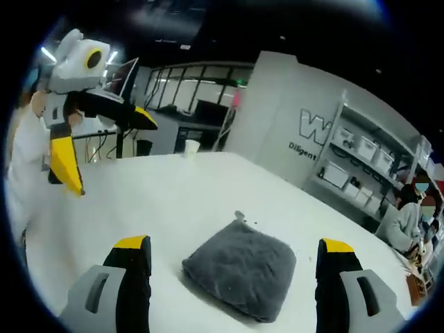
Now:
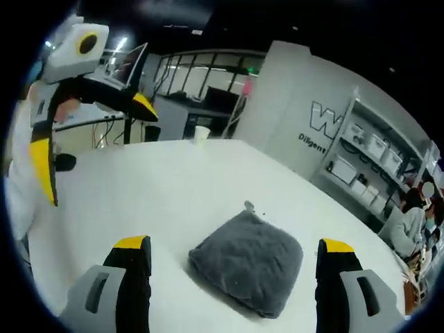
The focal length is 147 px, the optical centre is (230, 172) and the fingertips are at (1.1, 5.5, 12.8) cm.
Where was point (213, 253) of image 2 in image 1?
[205, 262]
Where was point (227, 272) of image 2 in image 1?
[219, 279]
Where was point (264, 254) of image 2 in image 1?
[257, 261]
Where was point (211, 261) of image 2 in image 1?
[204, 269]
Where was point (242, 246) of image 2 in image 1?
[234, 254]
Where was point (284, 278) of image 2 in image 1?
[277, 283]
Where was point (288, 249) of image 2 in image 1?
[280, 255]
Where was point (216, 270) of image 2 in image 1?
[209, 278]
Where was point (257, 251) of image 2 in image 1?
[248, 259]
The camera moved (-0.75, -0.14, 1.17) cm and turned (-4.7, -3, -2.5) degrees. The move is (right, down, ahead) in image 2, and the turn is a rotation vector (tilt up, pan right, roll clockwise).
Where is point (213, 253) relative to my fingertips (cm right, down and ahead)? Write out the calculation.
Same point in image 1: (205, 262)
Lens distortion: too large to triangulate
Depth ~ 19.5 cm
Right of the camera ~ -2.5 cm
Down from the camera ~ 12.1 cm
From the fingertips = (right, down, depth) - fingertips = (-2.5, 12.1, 19.5) - (1.1, 5.5, 12.8) = (-3.6, 6.6, 6.7) cm
Between the fingers? no
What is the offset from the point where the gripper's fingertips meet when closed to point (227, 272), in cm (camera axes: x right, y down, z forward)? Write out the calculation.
Same point in image 1: (219, 279)
Lens distortion: too large to triangulate
Depth ~ 17.9 cm
Right of the camera ~ -0.5 cm
Down from the camera ~ 14.7 cm
From the fingertips = (right, down, depth) - fingertips = (-0.5, 14.7, 17.9) - (1.1, 5.5, 12.8) = (-1.6, 9.2, 5.1) cm
Between the fingers? no
